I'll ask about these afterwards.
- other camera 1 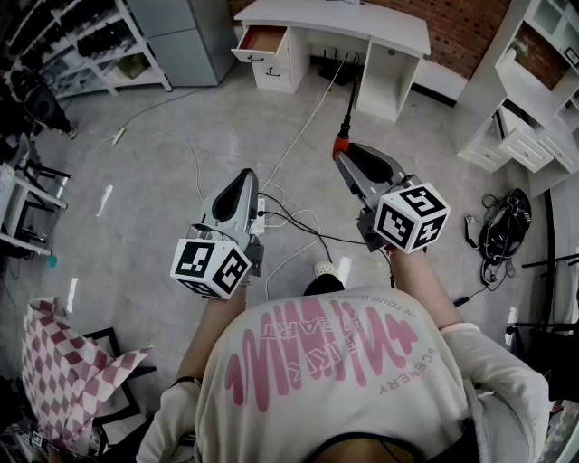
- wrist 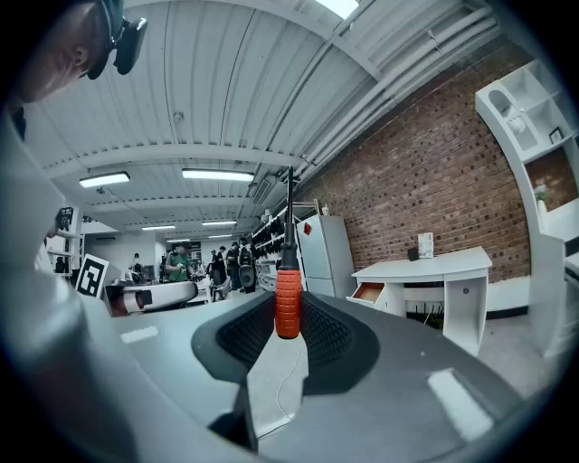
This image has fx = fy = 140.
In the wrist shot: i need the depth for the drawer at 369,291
~1.26 meters
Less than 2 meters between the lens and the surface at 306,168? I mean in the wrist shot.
no
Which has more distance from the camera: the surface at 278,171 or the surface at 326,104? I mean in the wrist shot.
the surface at 278,171
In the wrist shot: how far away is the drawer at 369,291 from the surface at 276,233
~2.01 meters
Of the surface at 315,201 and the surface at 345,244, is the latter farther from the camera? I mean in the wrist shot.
no
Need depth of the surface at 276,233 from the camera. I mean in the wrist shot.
~2.84 meters
